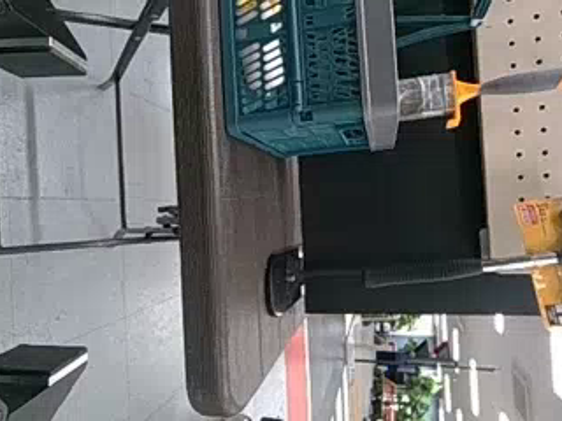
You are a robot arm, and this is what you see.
- Please tell me the depth of the spot at (350, 81) as seen from the camera. Report lengths in meters.
- 0.295m
- From the camera's point of view, is the spot at (413, 249) or the spot at (57, 278) farther away?
- the spot at (57, 278)
- Relative to the camera, is the spot at (418, 230) nearer than the spot at (211, 344)? True or false?
- false
- Distance from camera: which is greater, the spot at (23, 339) or the spot at (267, 160)?
- the spot at (23, 339)
- Work out how far the spot at (211, 344) is from the spot at (418, 230). Report lengths in meters.
- 0.371m
- Let me check the distance from the spot at (413, 249) to the spot at (350, 81). Report lengths in meters.
- 0.325m
